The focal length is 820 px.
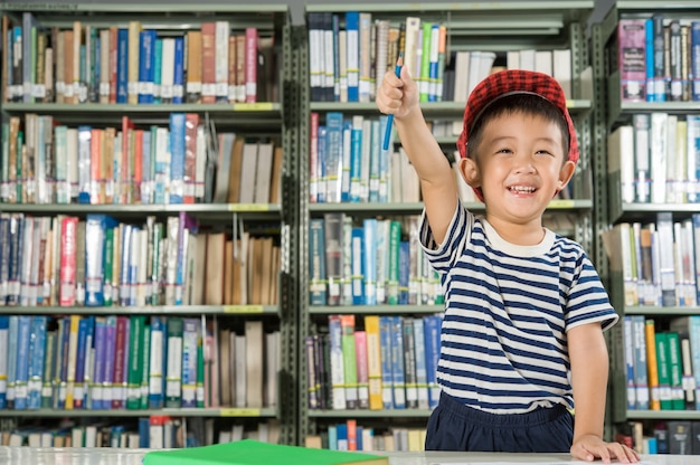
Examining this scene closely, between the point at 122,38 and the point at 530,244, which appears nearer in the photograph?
the point at 530,244

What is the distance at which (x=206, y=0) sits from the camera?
394 cm

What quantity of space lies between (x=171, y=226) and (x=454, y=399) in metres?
2.20

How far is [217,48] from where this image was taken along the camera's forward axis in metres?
3.34

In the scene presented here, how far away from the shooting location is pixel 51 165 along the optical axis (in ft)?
10.9

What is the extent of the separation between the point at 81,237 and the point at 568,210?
1995 millimetres

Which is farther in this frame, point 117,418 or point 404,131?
point 117,418

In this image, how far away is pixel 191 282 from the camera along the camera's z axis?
3.29 metres

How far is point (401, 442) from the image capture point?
3244 mm

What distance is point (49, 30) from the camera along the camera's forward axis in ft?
11.5

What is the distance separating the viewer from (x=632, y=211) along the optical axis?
324 centimetres

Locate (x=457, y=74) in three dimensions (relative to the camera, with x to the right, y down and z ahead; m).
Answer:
(0.44, -0.65, 3.36)

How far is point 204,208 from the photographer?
127 inches

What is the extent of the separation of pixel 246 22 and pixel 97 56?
632 millimetres

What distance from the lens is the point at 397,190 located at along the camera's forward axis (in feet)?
10.9

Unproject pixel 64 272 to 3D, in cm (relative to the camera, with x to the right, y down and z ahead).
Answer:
(-113, 16, 327)

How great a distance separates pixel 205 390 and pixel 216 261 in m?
0.52

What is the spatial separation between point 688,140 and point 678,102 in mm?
155

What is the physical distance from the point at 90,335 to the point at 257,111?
3.66 ft

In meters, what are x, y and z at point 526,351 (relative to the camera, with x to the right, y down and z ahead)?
(0.27, 0.18, 1.24)

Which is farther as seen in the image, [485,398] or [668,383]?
[668,383]
